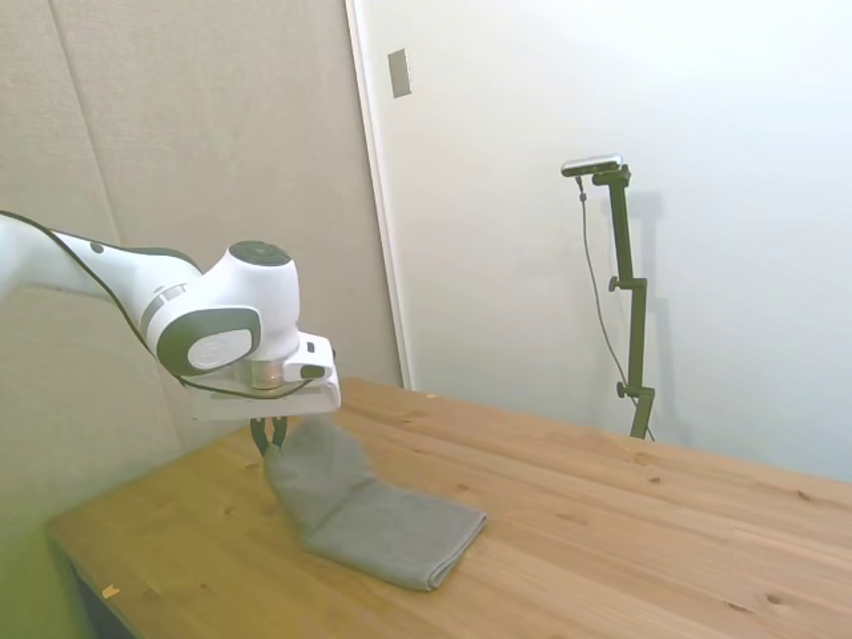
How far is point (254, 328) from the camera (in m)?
0.590
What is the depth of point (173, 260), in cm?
62.3
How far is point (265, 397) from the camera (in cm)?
71.1
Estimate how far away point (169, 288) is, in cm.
57.3
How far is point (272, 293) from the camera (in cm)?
59.8
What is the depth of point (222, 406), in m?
0.702
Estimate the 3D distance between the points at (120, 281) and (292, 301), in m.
0.189
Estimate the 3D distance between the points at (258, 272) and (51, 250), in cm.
19.5
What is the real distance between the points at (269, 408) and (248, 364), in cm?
10.1
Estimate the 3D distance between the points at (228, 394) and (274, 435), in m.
0.107
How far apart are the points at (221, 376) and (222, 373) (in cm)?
0.5
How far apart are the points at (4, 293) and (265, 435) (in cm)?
40.3
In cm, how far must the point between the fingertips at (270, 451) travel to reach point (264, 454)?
1.7
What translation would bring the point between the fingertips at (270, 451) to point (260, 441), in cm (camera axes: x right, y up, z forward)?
-0.6, 2.4, -3.3
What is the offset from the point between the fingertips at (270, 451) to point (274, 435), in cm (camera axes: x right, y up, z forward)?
1.5, 3.2, -3.2
